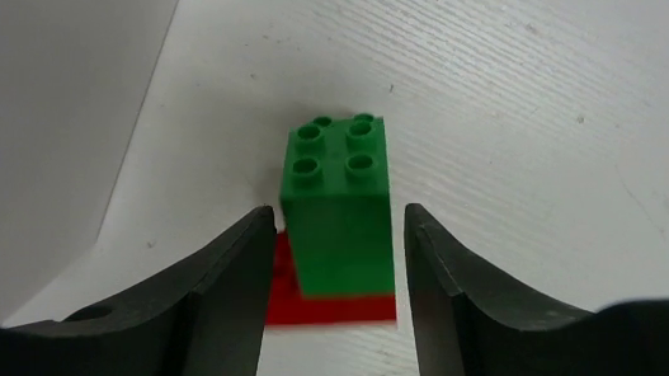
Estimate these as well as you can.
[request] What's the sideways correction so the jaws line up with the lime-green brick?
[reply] About 0.1 cm to the left.
